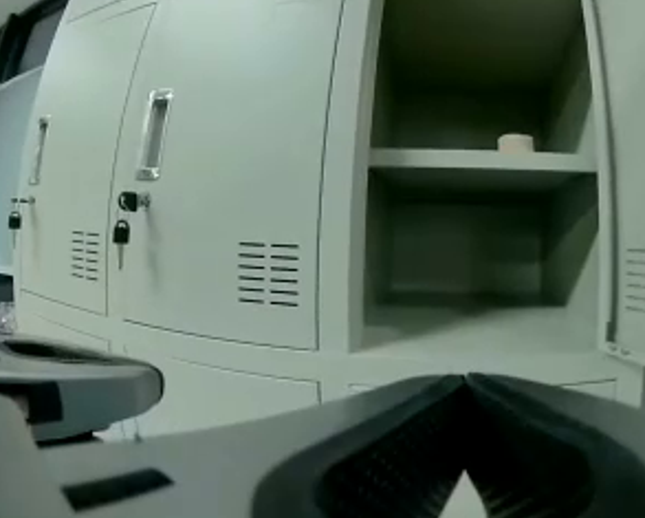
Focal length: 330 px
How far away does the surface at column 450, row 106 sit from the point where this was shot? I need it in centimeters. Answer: About 64.8 centimeters.
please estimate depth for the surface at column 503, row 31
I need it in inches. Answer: About 14.2 inches.
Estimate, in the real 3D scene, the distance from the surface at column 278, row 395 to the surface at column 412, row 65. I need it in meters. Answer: About 0.573 meters.
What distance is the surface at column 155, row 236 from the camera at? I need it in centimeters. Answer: About 39.9 centimeters.
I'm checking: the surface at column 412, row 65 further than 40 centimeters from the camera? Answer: Yes.
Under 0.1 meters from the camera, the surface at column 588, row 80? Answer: No.
